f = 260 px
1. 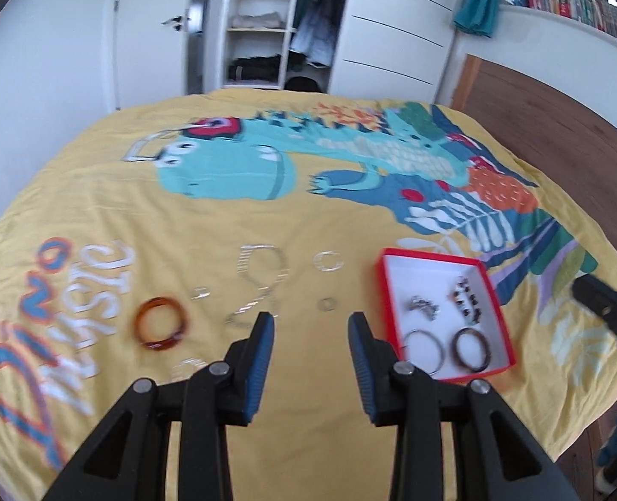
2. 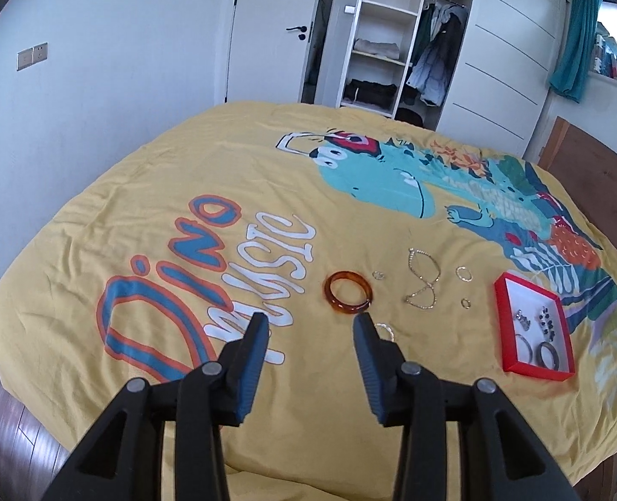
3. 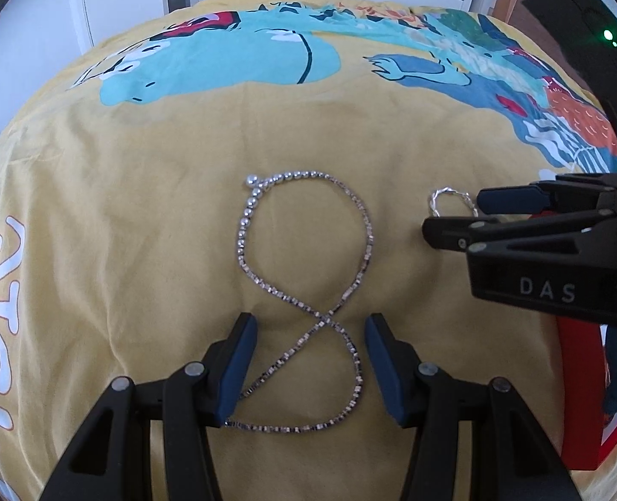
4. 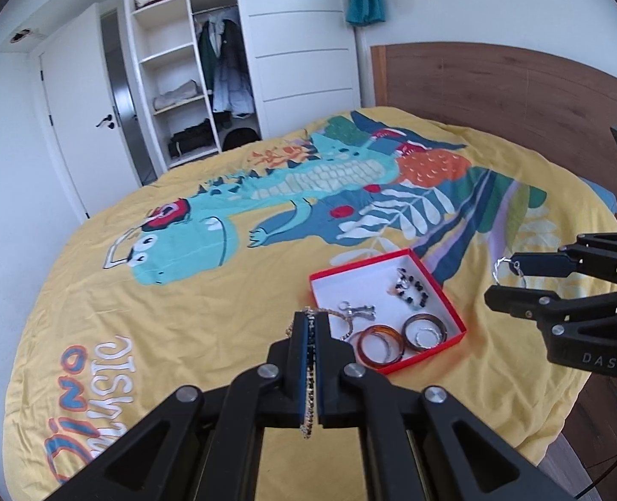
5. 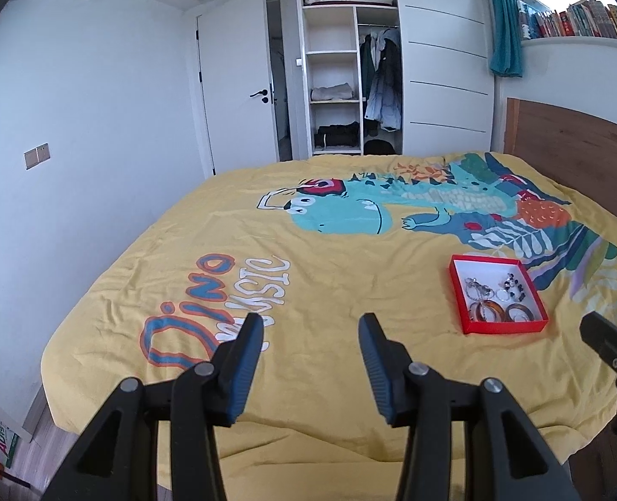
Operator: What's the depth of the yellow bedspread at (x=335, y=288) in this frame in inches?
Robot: 21.6 inches, roughly.
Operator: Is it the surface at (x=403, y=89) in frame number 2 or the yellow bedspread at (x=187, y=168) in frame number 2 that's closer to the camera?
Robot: Should be the yellow bedspread at (x=187, y=168) in frame number 2.
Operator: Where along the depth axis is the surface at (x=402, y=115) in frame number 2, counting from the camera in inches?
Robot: That's 69.0 inches.
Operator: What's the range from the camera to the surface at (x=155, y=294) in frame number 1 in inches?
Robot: 12.3 inches from the camera.
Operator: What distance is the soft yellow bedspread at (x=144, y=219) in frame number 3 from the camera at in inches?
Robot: 4.9 inches.
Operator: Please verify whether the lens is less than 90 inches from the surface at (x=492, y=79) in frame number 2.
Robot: yes
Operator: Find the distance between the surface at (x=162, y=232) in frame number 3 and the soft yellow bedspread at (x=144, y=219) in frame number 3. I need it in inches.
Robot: Close to 0.6 inches.
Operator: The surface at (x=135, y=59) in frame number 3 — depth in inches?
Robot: Somewhere near 10.2 inches.
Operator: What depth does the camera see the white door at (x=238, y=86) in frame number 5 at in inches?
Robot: It's roughly 71.7 inches from the lens.
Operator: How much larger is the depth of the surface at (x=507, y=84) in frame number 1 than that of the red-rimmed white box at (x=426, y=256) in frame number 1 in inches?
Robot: The surface at (x=507, y=84) in frame number 1 sits 16.0 inches further back.
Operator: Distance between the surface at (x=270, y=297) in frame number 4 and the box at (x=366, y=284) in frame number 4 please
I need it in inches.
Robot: Around 7.2 inches, point to point.
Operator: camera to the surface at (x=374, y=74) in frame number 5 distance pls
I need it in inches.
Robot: I'd say 58.6 inches.
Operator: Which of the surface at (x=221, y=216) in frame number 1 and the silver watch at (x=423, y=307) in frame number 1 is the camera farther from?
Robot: The surface at (x=221, y=216) in frame number 1 is the farther one.
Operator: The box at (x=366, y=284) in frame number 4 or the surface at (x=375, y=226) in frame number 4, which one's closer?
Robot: The box at (x=366, y=284) in frame number 4 is closer to the camera.
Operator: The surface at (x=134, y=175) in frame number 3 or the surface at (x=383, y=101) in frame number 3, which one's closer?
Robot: The surface at (x=134, y=175) in frame number 3 is closer to the camera.
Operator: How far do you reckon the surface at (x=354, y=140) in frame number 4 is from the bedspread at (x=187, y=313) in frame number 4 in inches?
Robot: Straight line: 36.6 inches.
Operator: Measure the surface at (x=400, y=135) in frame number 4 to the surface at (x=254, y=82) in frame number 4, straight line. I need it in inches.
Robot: Somewhere around 38.7 inches.
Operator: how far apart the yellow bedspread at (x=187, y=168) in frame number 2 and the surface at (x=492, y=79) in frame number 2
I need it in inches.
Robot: Around 69.2 inches.
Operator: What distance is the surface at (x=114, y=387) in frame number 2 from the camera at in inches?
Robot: It's 8.5 inches away.
